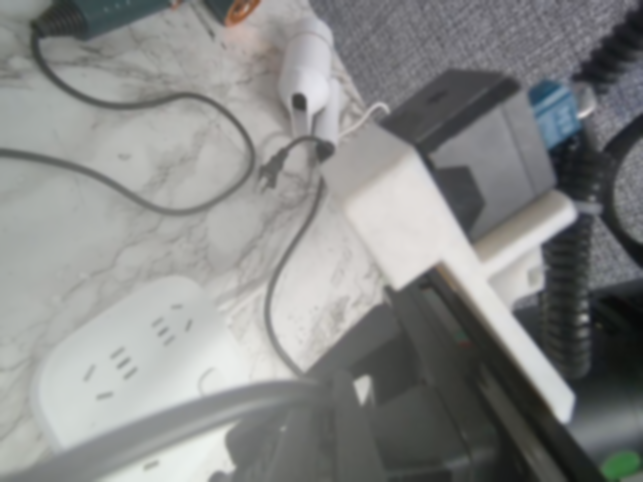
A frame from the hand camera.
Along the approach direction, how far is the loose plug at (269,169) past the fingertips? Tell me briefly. 237mm more.
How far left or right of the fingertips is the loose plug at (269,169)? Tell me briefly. Best guess: 46mm left.
